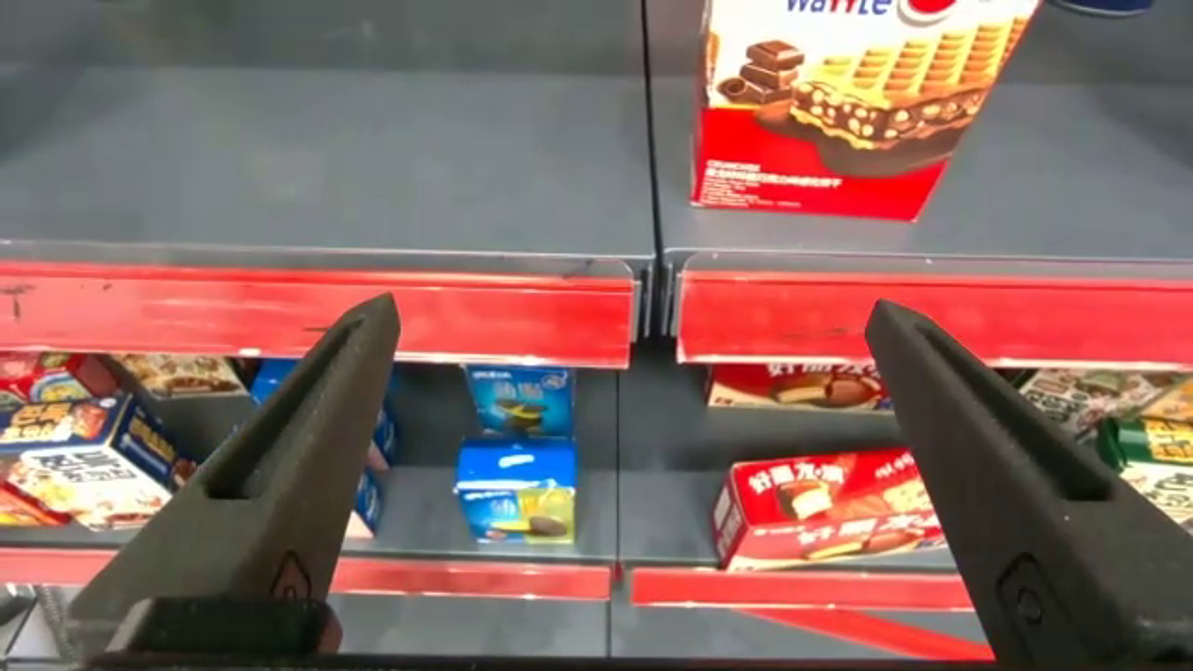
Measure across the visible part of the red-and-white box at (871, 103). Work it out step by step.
Actual span ≈ 9.7 cm
Opposite edges: (703, 91), (977, 111)
Span in the image = sqrt((977 - 703)^2 + (111 - 91)^2) = 275 px
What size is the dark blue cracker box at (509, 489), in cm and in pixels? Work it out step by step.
Actual span ≈ 9.5 cm
Opposite edges: (455, 488), (574, 492)
Span in the image = sqrt((574 - 455)^2 + (492 - 488)^2) = 119 px
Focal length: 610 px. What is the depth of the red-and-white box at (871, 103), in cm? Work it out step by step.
Distance = focal length * actual span / span in the image = 610 * 9.7 / 275 = 21.5 cm
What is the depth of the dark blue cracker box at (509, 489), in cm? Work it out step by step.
Distance = focal length * actual span / span in the image = 610 * 9.5 / 119 = 48.7 cm
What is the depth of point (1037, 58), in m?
0.33
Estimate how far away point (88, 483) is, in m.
0.51
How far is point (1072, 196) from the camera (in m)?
0.27
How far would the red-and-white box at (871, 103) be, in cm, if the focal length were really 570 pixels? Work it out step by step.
Distance = focal length * actual span / span in the image = 570 * 9.7 / 275 = 20.1 cm
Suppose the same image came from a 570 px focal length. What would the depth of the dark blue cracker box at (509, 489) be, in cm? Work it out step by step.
Distance = focal length * actual span / span in the image = 570 * 9.5 / 119 = 45.5 cm
